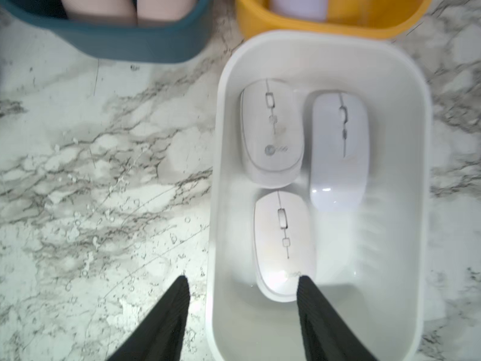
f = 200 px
- How far left or right of the fingertips is the white round-cornered plastic bin @ [400, 250]?
(a) 13.8 cm to the right (b) 13.8 cm to the left
- a
- would 10 cm of forward travel leave the gripper short of the white round-cornered plastic bin @ [400, 250]
(a) No (b) Yes
- a
